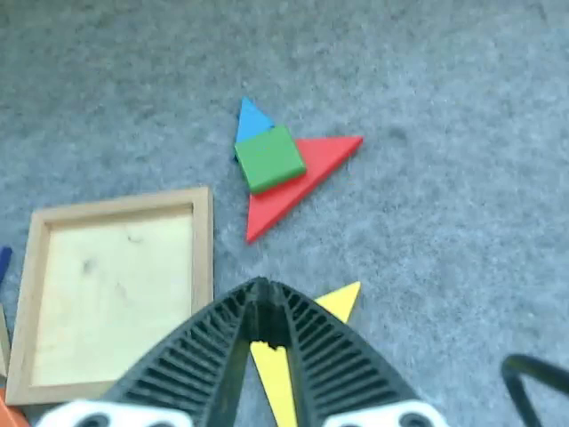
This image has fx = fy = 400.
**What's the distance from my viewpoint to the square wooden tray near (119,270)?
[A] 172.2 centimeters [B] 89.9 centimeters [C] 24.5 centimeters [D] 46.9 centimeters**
C

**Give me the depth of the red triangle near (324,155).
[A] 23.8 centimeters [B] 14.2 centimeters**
A

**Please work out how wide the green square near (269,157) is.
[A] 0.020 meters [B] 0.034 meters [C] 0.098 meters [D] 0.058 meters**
B

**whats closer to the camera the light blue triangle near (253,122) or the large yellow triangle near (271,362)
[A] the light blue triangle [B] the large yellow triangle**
B

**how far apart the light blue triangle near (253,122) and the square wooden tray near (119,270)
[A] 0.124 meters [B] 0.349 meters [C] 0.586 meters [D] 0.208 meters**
A

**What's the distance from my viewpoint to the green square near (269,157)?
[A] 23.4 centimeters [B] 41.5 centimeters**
A

